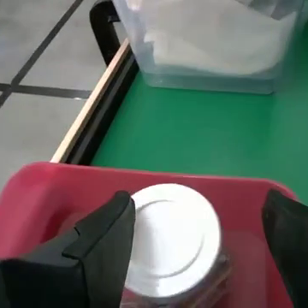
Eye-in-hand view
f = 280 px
- Tell me the horizontal and vertical moves to align the end effector with the white-lidded jar near (173, 230). A rough figure will do.
- Left 1 cm / down 0 cm
- Where along the depth axis is the white-lidded jar near (173, 230), counting from the camera? A rough figure will do.
- Around 10 cm
